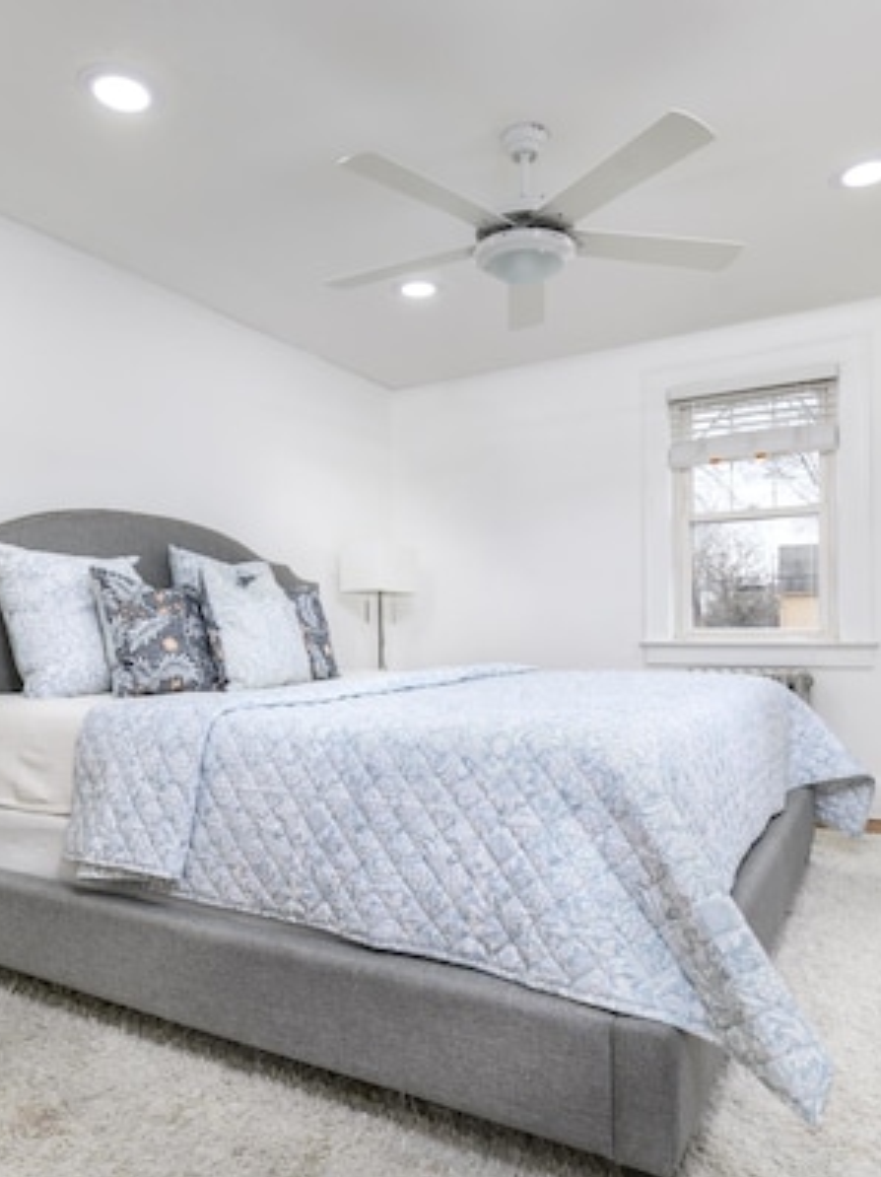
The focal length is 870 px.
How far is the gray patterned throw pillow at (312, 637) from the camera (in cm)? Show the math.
Endpoints: (302, 583), (329, 679)
Physical size ≈ 41.2 cm
Size in the image = √((329 - 302)² + (679 - 583)²) = 100 px
Distance = focal length × physical size / size in the image = 870 × 41.2 / 100 = 358.4 cm
